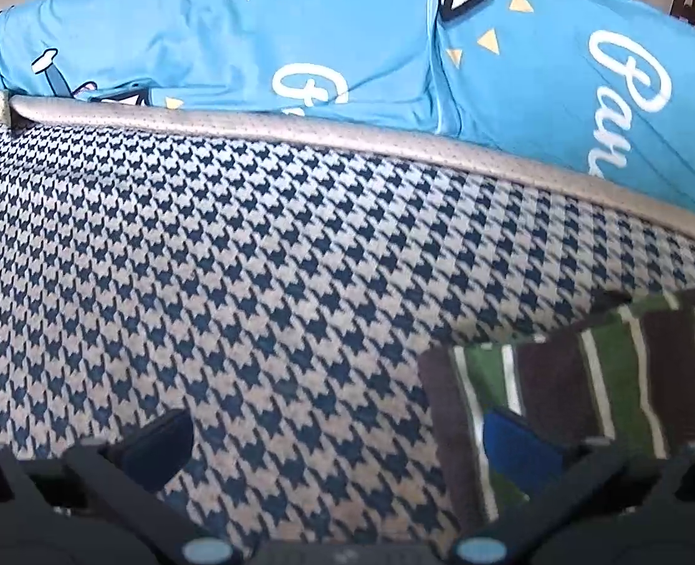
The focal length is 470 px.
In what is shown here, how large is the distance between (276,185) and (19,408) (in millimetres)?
268

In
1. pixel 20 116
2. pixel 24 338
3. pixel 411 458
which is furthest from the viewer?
pixel 20 116

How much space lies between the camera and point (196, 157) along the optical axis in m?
0.418

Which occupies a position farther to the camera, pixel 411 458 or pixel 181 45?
pixel 181 45

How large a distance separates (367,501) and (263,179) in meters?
0.276

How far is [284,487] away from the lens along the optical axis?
226 millimetres

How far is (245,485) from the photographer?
0.743 ft

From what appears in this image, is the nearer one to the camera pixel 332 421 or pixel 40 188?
pixel 332 421

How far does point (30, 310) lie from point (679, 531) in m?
0.397

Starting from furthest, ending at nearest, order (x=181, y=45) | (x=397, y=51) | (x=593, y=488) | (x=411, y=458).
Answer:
(x=181, y=45), (x=397, y=51), (x=411, y=458), (x=593, y=488)

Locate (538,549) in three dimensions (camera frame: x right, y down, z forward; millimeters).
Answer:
(30, 41, 59)

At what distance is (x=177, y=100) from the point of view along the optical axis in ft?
1.510

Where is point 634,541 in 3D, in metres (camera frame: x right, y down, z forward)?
(0.044, 0.039, 0.053)

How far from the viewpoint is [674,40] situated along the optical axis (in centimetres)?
29.0

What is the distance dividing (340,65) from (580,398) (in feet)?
1.146

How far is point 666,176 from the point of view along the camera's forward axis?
348 mm

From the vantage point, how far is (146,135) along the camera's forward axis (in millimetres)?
457

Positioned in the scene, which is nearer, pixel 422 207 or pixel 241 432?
pixel 241 432

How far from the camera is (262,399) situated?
0.260 meters

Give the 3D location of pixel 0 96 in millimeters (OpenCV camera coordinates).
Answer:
(-505, -281, 498)

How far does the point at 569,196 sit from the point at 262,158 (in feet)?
0.901

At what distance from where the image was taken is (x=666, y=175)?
347 millimetres

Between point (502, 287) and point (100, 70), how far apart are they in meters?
0.525
